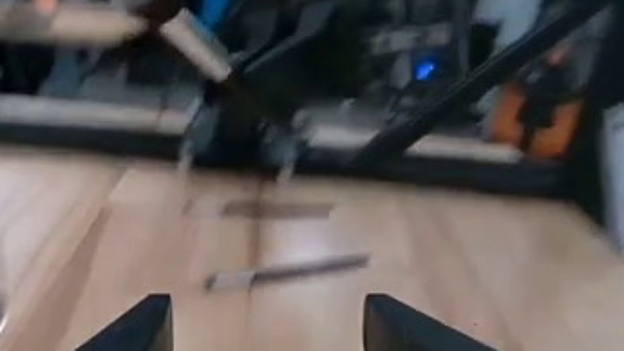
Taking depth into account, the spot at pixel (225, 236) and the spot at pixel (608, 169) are 15 inches apart.
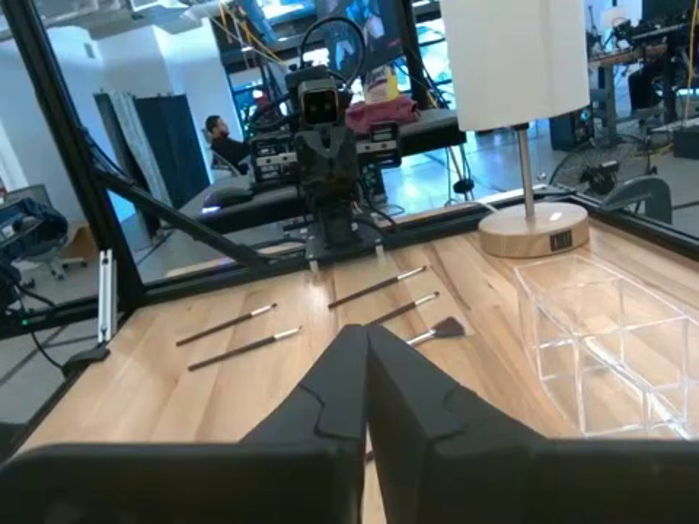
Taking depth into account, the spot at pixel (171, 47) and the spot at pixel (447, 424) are 207 inches apart.
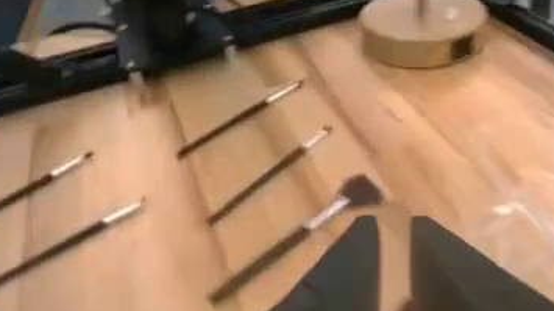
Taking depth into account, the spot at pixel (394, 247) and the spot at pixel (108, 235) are 8 inches apart.
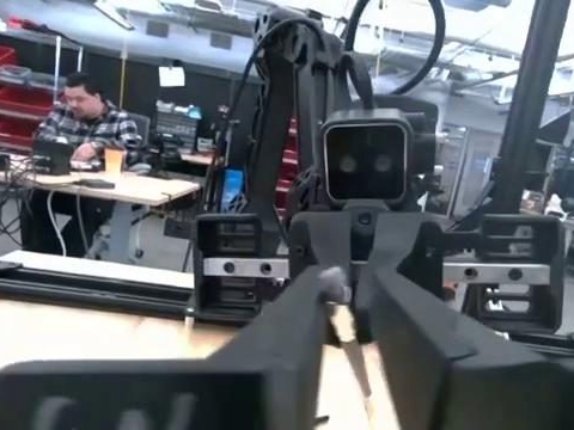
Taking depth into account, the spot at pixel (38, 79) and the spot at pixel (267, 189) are 163 inches apart.
